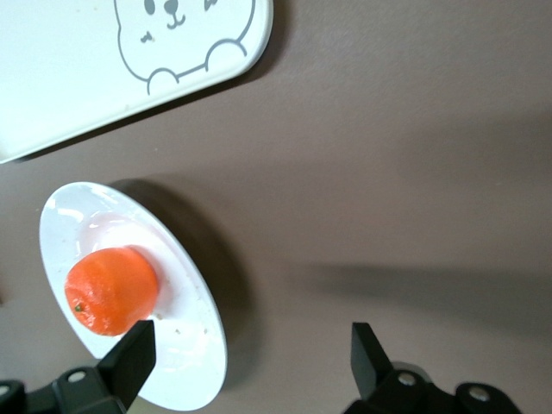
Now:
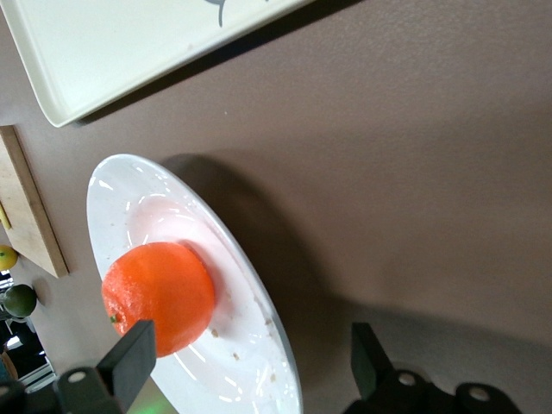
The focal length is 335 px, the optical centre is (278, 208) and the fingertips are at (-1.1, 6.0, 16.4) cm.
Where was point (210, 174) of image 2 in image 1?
[147, 192]
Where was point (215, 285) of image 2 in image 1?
[157, 276]
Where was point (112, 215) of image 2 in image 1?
[63, 233]
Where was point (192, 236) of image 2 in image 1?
[136, 241]
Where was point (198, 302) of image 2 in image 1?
[145, 288]
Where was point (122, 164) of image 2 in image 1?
[75, 190]
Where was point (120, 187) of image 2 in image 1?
[72, 209]
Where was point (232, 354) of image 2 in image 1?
[175, 329]
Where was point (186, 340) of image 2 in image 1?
[138, 318]
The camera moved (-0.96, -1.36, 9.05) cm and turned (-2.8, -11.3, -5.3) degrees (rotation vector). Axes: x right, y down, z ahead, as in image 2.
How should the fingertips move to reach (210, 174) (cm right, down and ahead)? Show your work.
In image 1: (147, 192)
Lens distortion: small, but the parallax is too slight for a reliable depth
Depth by eye: about 20.2 cm
Right of the camera = (x - centre x) * depth / focal length = (210 - 278) * 20.2 / 335 = -4.1 cm
Down from the camera = (y - centre y) * depth / focal length = (174 - 208) * 20.2 / 335 = -2.1 cm
Offset = (right, down, depth) - fingertips = (-4.1, -2.1, 20.2) - (-1.1, 6.0, 16.4) = (-3.0, -8.1, 3.8) cm
Between the fingers? no
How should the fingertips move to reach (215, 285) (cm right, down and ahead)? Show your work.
In image 1: (157, 276)
Lens distortion: small
Corrected for the turn = (157, 276) rotated by (2.8, 11.3, 5.3) degrees = (224, 248)
Shift in y = 248 - 285 = -37 px
Pixels from centre = 248 - 208 = 40 px
Depth = (focal length * move down - pixels from centre * move ahead) / shift = (335 * (-1.36) - 40 * 9.05) / (-37) = (-455.6 - 362) / (-37) = -817.6 / (-37) = 22.1 cm
Right of the camera = (x - centre x) * depth / focal length = (215 - 278) * 22.1 / 335 = -4.2 cm
Down from the camera = (y - centre y) * depth / focal length = (285 - 208) * 22.1 / 335 = 5.1 cm
Offset = (right, down, depth) - fingertips = (-4.2, 5.1, 22.1) - (-1.1, 6.0, 16.4) = (-3.1, -0.9, 5.7) cm
Between the fingers? no
